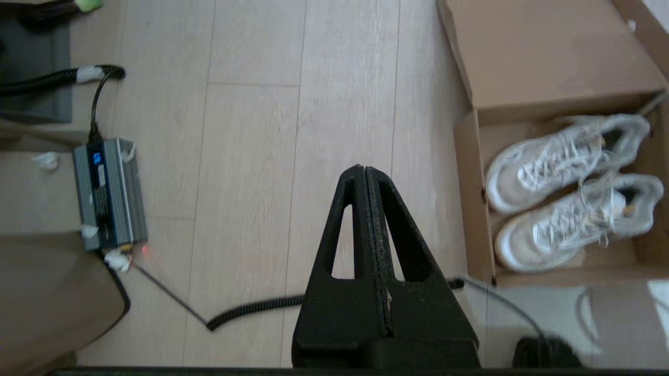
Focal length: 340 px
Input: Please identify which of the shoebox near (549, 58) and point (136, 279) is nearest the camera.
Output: The shoebox near (549, 58)
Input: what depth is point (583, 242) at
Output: 602 millimetres
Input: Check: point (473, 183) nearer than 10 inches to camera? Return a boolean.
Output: False
